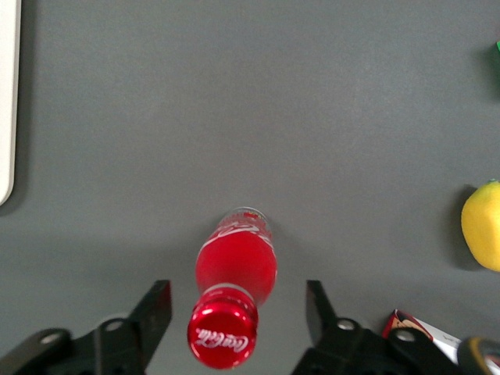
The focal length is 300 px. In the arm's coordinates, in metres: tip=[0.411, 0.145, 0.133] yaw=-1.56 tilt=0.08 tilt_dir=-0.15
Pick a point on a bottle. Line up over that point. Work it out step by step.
Bottle: at (235, 266)
Going straight down, the gripper lands at: (234, 291)
Offset right in the picture ≈ 0.001 m
Offset up in the picture ≈ 0.010 m
Picture right, in the arm's axes = (cos(yaw), sin(yaw)) = (cos(-1.56), sin(-1.56)) = (0.011, -1.000)
Picture up, in the arm's axes = (-sin(yaw), cos(yaw)) = (1.000, 0.011)
Move = offset right × picture right + offset up × picture up = 0.001 × (0.011, -1.000) + 0.010 × (1.000, 0.011) = (0.010, -0.001) m
Target = tip + move = (0.411, 0.145) + (0.010, -0.001) = (0.421, 0.144) m
Distance to move = √(0.010² + (-0.001)²) = 0.010 m
Lined up before moving (within 0.02 m)? 0.010 < 0.02, so yes
